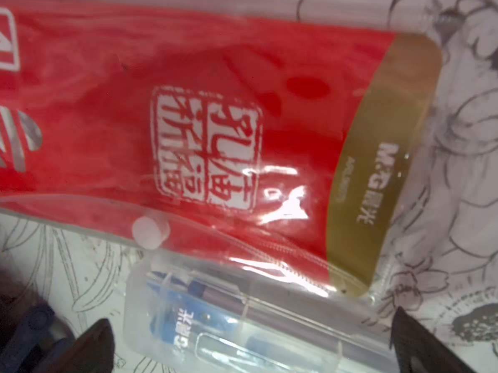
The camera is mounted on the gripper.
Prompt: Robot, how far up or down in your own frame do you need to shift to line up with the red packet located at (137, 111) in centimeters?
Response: 6.3cm up

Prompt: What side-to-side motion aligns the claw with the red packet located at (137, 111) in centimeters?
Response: 3.6cm to the left

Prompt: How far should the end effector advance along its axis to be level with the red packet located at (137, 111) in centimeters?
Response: 3.0cm

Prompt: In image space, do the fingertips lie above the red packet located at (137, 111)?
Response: no

